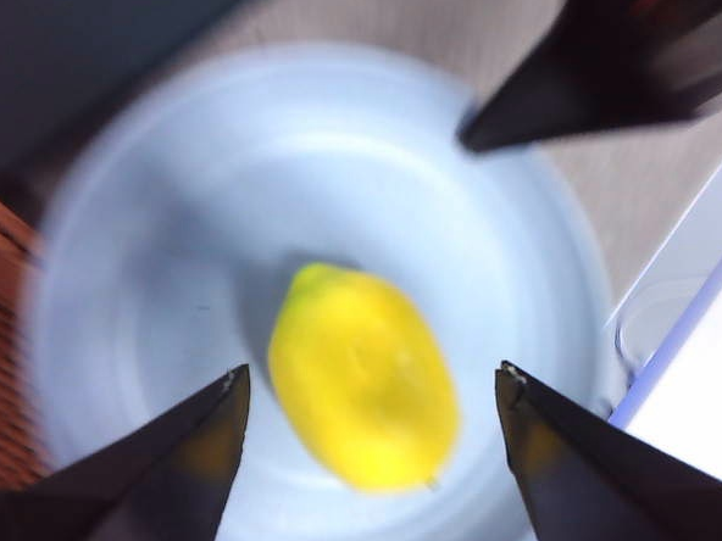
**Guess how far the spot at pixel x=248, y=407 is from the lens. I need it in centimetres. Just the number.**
13.0

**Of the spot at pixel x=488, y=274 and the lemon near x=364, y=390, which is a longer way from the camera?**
spot at pixel x=488, y=274

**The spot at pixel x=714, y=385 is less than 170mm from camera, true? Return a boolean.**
false

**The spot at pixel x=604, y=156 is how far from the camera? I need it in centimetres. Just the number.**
34.8

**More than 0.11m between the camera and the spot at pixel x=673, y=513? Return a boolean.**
false

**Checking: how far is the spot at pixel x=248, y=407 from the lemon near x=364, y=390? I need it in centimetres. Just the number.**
8.4

